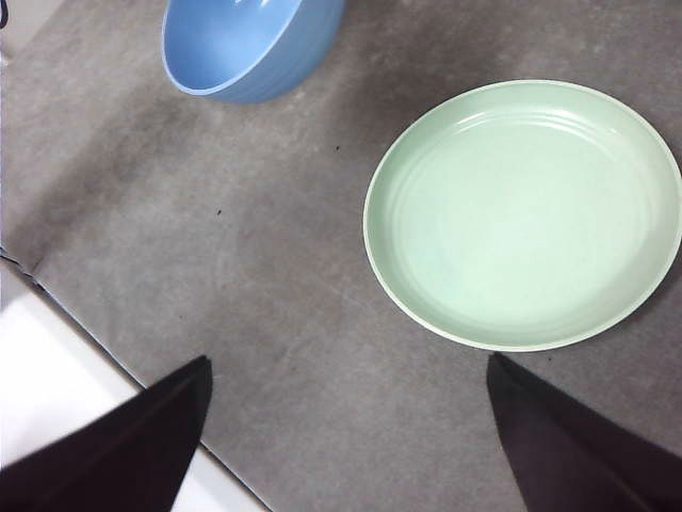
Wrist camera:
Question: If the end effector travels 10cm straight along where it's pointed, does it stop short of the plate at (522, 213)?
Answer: Yes

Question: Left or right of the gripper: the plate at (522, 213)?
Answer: right

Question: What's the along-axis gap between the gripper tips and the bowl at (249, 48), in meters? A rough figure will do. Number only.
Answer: 0.36

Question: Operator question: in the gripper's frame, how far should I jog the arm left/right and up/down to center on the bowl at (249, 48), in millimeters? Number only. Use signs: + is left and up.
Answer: (87, 87)

